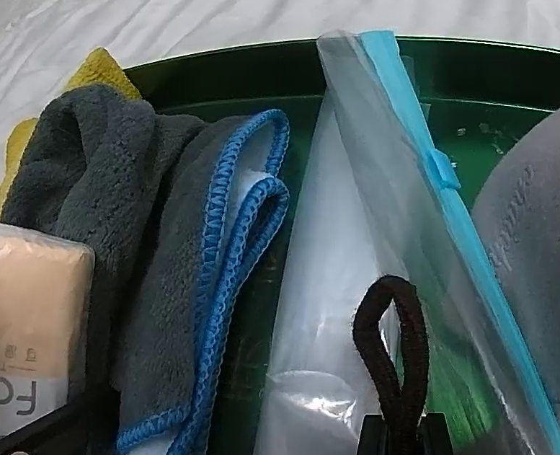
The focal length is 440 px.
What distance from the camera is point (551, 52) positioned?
147mm

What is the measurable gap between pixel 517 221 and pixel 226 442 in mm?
111

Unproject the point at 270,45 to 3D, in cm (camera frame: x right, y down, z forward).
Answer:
(-0.8, -7.8, 18.5)

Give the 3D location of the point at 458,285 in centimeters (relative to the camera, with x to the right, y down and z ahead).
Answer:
(4.1, 1.3, 9.9)

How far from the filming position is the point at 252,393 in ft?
0.464

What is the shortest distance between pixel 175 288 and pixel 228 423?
50 mm

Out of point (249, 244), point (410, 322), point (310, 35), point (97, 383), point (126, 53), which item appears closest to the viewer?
point (410, 322)

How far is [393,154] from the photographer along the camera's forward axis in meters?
0.129

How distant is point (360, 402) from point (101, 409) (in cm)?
7.3

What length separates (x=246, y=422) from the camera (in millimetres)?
137

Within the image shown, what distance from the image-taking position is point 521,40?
187mm

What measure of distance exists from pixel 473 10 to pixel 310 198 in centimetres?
15.5

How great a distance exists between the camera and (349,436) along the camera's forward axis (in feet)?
0.338

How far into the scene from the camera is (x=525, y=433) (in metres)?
0.077

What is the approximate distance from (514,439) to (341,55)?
141mm

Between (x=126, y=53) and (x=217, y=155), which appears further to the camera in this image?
(x=126, y=53)

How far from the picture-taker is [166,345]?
11.7cm

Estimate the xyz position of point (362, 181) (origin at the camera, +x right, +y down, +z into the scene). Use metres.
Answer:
(0.025, -0.014, 0.138)

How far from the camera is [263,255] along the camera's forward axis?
16.4 cm

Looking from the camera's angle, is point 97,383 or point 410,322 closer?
point 410,322

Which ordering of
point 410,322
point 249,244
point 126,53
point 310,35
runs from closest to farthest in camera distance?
point 410,322, point 249,244, point 310,35, point 126,53

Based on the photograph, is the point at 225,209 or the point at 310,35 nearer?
the point at 225,209

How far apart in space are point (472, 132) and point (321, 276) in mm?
91
